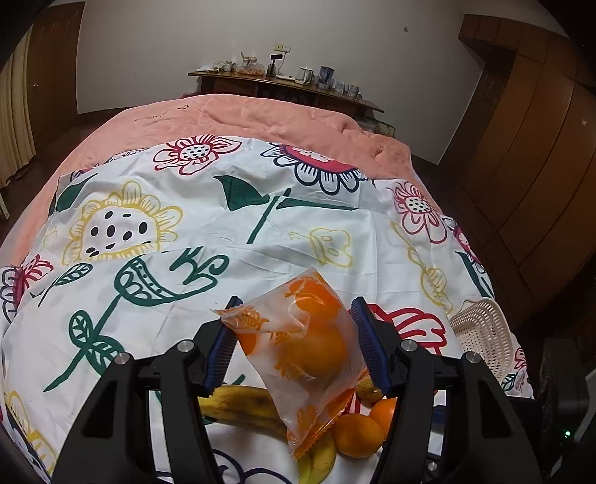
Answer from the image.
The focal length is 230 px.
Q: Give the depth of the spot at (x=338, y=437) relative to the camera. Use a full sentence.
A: The z-distance from the camera to the spot at (x=338, y=437) is 0.123 meters.
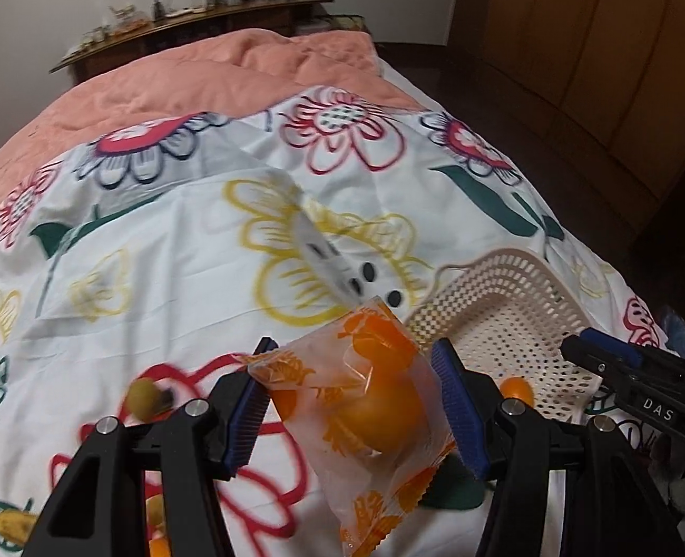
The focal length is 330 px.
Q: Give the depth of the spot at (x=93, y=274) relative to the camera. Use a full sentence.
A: The z-distance from the camera to the spot at (x=93, y=274) is 0.201 meters.
